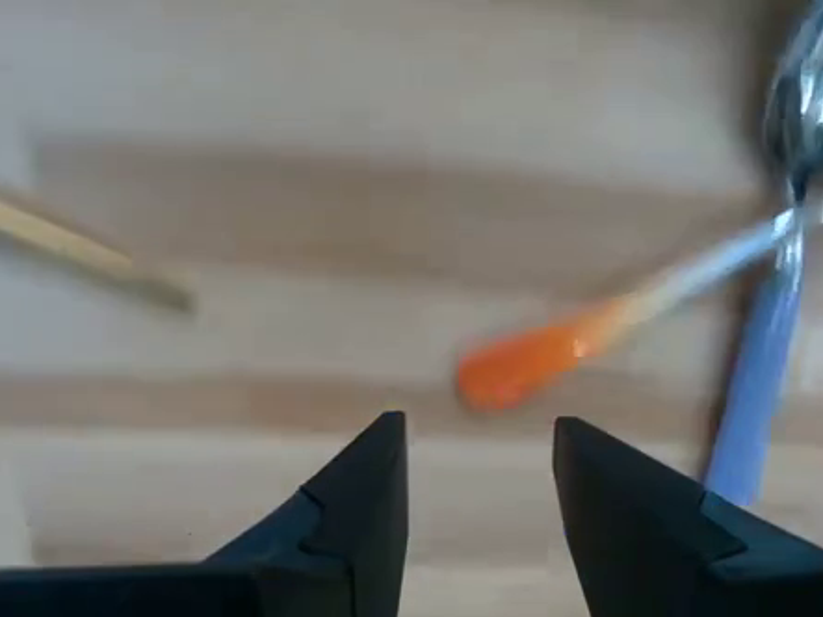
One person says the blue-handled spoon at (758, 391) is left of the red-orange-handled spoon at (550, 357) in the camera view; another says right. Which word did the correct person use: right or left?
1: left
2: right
2
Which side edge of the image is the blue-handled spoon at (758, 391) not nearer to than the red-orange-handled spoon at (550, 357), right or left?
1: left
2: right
1
